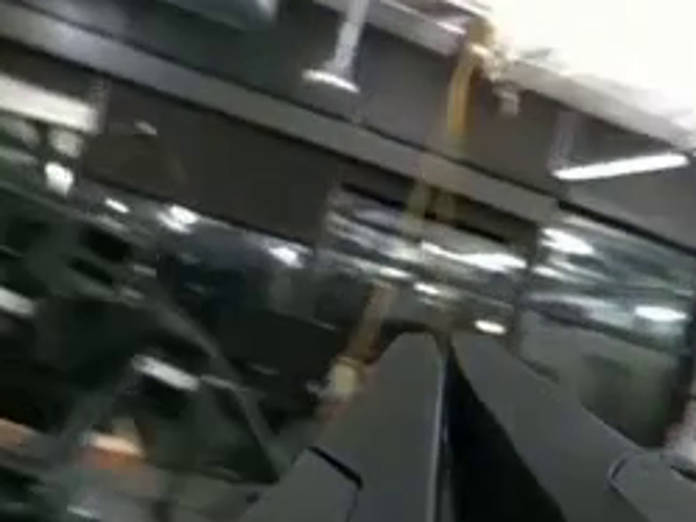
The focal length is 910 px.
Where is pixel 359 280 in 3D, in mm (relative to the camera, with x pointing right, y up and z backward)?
(56, -91, -4345)

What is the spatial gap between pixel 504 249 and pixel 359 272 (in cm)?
74.6

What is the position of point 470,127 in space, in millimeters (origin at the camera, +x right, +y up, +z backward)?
(617, 673, -4495)

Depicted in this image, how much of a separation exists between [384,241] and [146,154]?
3.891 feet

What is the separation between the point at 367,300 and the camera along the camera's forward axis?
4345 mm

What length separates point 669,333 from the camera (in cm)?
457.7

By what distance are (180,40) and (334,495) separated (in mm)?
4372

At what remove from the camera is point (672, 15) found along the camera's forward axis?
371.7 cm

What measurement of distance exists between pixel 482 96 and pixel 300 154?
0.975 m

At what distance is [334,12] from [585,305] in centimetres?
192.3

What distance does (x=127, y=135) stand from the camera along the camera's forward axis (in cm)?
417.6

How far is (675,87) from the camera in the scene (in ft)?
13.765

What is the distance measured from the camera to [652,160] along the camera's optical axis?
4.615 metres

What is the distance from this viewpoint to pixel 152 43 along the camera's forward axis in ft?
13.824

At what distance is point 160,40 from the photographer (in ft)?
13.840

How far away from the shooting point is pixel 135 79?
418.4 cm

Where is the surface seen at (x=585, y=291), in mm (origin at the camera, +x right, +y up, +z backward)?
(1201, -153, -4536)
